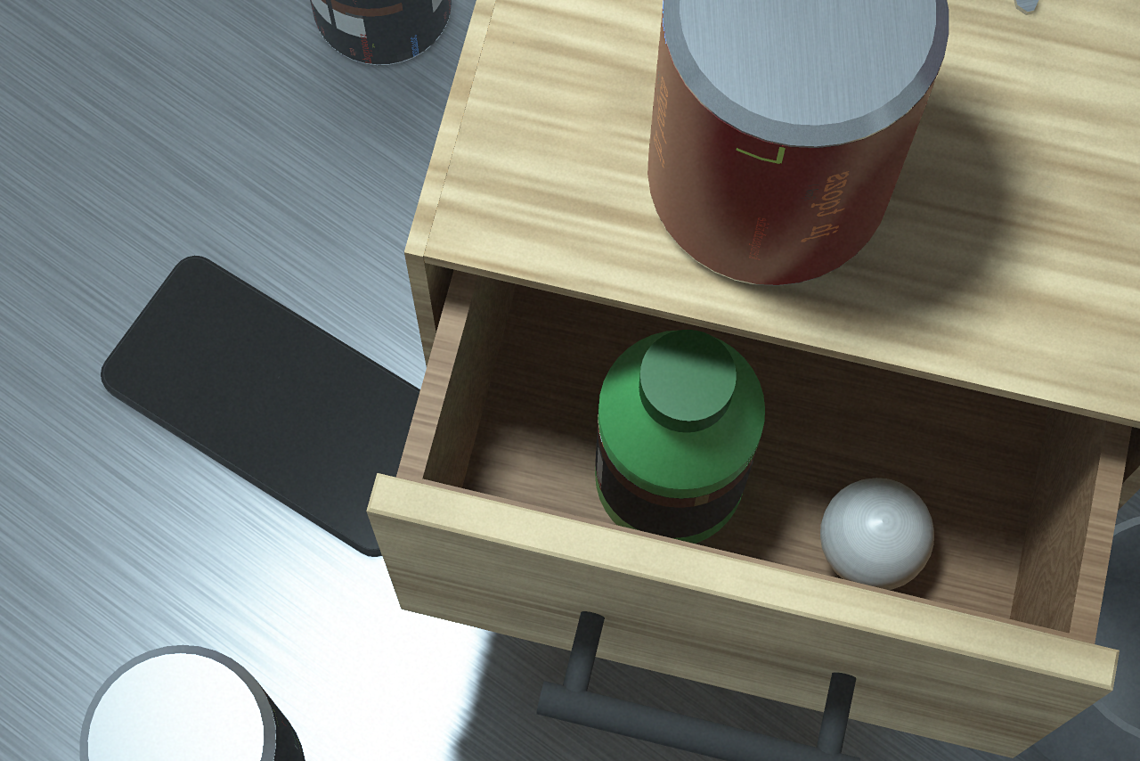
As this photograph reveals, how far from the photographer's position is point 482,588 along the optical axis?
69.6 cm

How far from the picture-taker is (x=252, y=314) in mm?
964

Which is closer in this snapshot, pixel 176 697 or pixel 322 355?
pixel 176 697

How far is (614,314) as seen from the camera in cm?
80.0

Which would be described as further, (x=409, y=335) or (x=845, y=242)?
(x=409, y=335)

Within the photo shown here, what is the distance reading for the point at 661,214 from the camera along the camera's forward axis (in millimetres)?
640

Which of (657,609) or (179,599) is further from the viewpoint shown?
(179,599)

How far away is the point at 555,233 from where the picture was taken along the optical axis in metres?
0.65

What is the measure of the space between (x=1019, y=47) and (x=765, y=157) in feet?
0.50

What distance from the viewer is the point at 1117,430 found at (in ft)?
2.19

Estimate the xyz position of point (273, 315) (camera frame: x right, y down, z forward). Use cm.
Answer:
(-13.3, -2.9, 96.4)

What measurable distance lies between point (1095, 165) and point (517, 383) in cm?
23.6

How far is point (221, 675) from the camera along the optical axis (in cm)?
81.2

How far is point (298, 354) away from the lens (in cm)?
95.8

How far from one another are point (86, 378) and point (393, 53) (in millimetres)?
205

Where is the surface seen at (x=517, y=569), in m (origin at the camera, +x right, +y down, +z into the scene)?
(-0.016, 0.058, 0.656)

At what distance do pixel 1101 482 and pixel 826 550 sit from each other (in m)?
0.12
